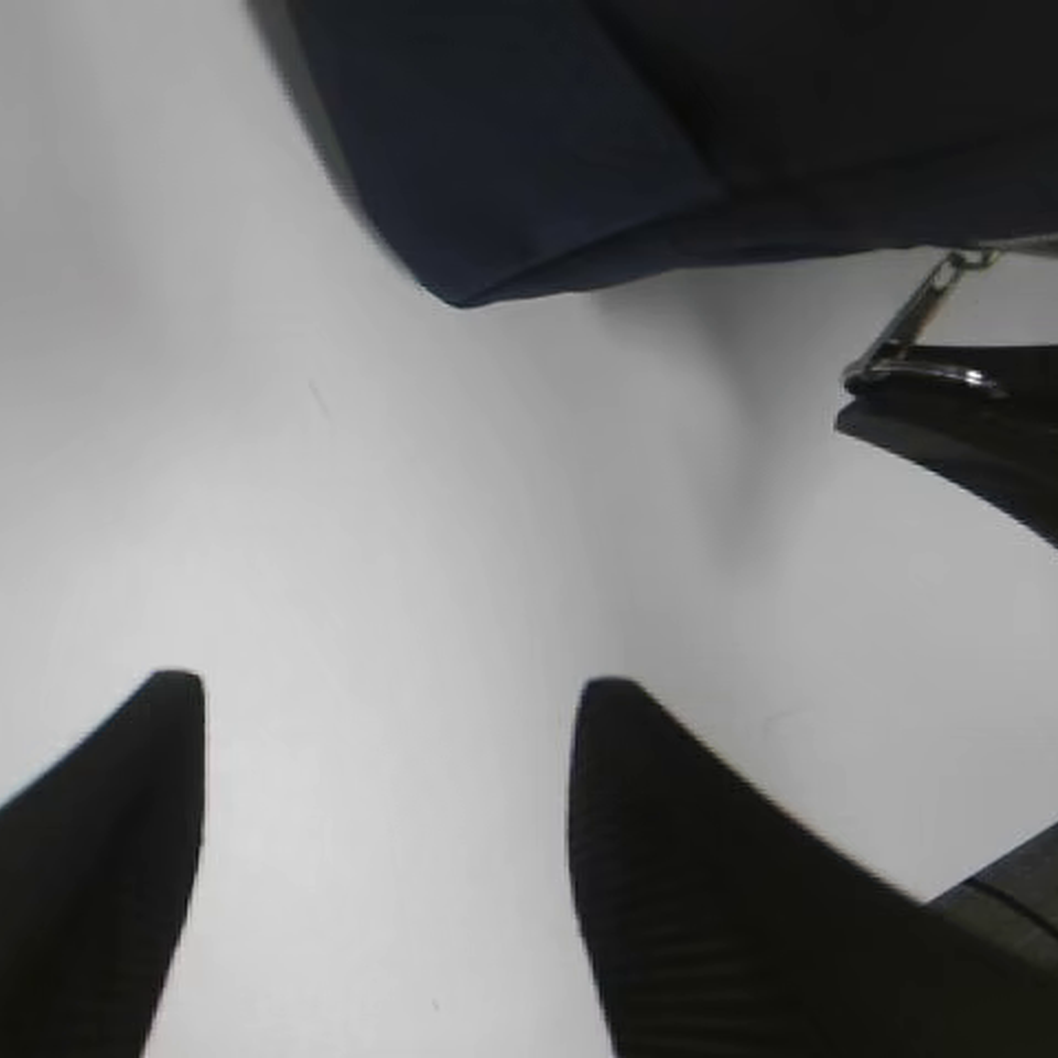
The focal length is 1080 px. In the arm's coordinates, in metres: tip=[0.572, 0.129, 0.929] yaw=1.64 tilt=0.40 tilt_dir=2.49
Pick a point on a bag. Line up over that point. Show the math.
Bag: at (538, 148)
Where the gripper would land: (226, 577)
Gap right in the image: about 0.049 m
Gap up in the image: about 0.090 m
Image right, in the arm's axes = (cos(yaw), sin(yaw)) = (cos(1.64), sin(1.64)) = (-0.069, 0.998)
Image up, in the arm's axes = (-sin(yaw), cos(yaw)) = (-0.998, -0.069)
Move = gap right * image right + gap up * image up = 0.049 * (-0.069, 0.998) + 0.090 * (-0.998, -0.069) = (-0.093, 0.043) m
Target = tip + move = (0.572, 0.129) + (-0.093, 0.043) = (0.479, 0.172) m
Distance to move = sqrt((-0.093)^2 + 0.043^2) = 0.102 m
Lined up already (within 0.02 m)? 0.102 >= 0.02, so no
